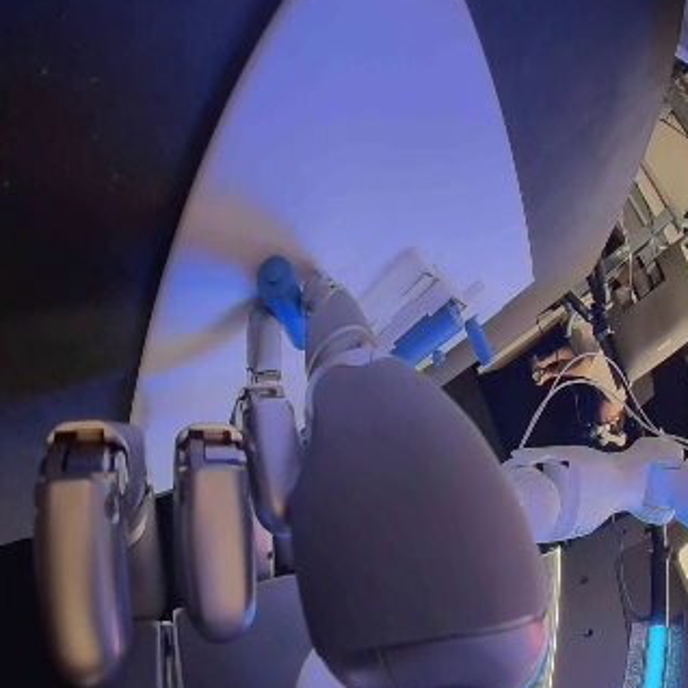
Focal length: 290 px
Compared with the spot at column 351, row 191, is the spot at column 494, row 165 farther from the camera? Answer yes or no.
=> yes
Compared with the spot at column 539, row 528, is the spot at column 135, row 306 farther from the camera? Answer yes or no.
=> no
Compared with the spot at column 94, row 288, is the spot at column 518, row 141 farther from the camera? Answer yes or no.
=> yes
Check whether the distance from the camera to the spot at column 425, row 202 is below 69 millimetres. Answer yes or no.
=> no
